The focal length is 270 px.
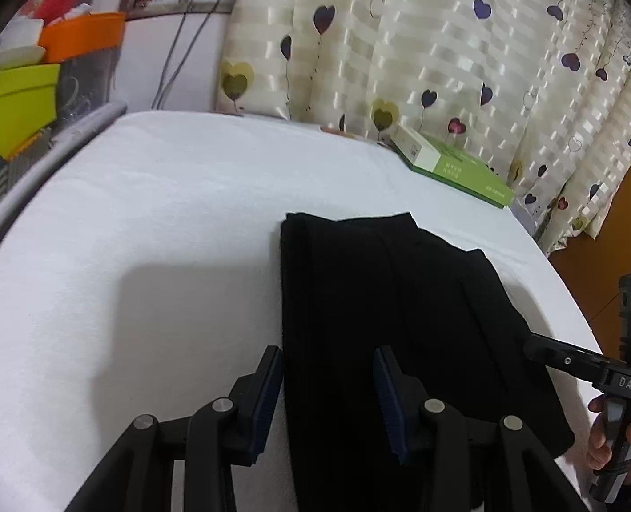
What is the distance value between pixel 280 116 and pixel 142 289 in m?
0.41

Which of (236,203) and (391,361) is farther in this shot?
(236,203)

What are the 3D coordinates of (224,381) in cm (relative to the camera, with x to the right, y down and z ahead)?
(-4.5, 6.0, 11.8)

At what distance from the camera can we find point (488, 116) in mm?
522

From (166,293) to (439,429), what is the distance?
150 millimetres

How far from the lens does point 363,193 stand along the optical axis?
0.967 feet

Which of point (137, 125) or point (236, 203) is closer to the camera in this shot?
point (236, 203)

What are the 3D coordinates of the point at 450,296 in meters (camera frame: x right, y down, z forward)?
(0.096, 0.027, 0.176)

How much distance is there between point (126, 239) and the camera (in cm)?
16.0

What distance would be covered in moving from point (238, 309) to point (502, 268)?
1.009 feet

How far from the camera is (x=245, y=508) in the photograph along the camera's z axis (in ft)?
0.25

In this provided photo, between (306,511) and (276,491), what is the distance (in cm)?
1.7

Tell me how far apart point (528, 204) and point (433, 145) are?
0.54 m

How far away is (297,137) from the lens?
0.37m

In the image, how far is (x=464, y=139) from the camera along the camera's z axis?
56.3 centimetres

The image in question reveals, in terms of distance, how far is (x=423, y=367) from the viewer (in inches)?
5.14

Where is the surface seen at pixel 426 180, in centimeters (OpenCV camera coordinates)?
(17.4, -12.4, 40.0)

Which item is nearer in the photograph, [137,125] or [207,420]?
[207,420]

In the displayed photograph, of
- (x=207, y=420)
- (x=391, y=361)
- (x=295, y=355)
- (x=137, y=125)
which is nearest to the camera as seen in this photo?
(x=207, y=420)

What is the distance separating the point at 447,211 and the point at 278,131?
26.4 centimetres

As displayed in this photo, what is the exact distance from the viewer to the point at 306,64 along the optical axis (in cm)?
42.5

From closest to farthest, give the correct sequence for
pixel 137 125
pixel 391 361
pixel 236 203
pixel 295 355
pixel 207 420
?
pixel 207 420, pixel 391 361, pixel 295 355, pixel 236 203, pixel 137 125

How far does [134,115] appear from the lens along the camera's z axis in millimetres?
320
